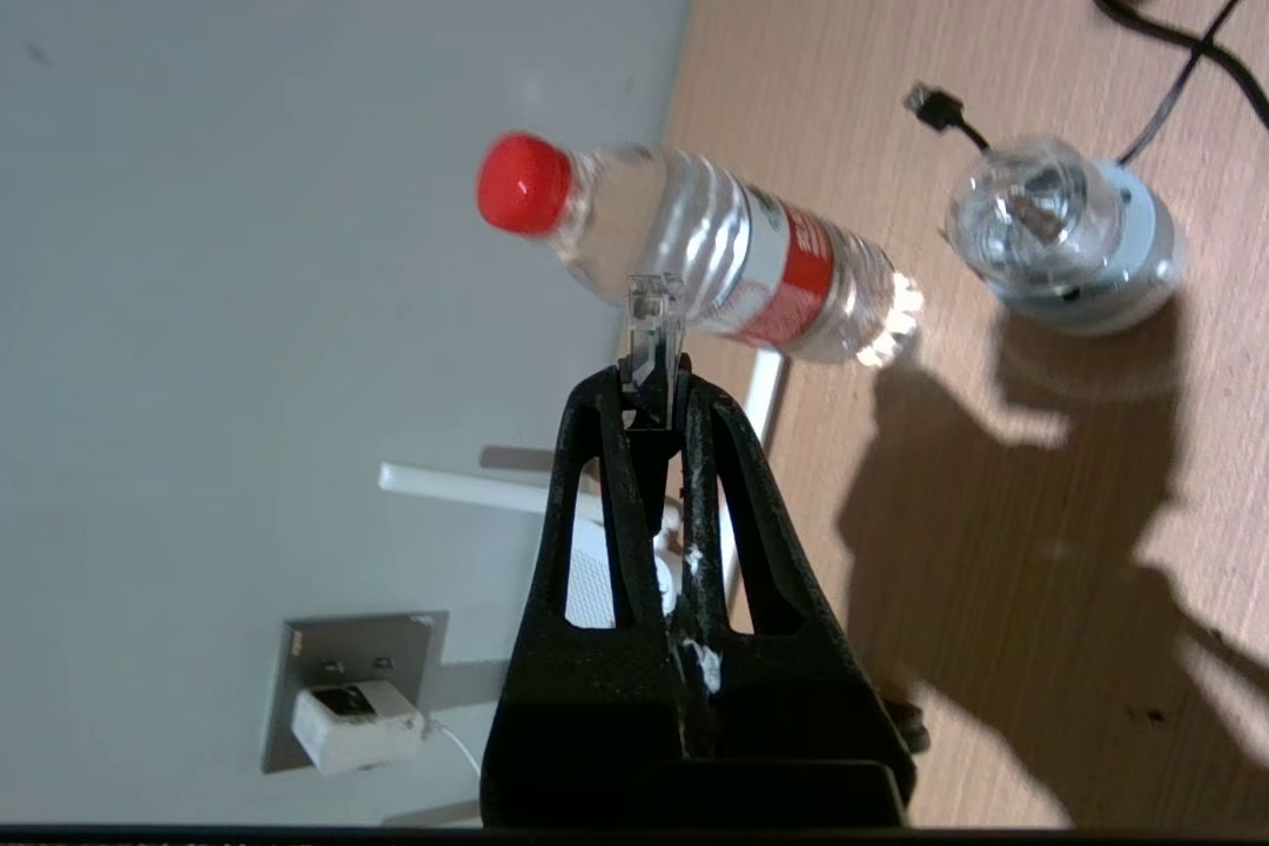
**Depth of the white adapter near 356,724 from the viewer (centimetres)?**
43.3 cm.

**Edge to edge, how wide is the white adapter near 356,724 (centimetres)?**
Around 5.0 cm across.

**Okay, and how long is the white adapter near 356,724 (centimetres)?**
7.3 cm end to end.

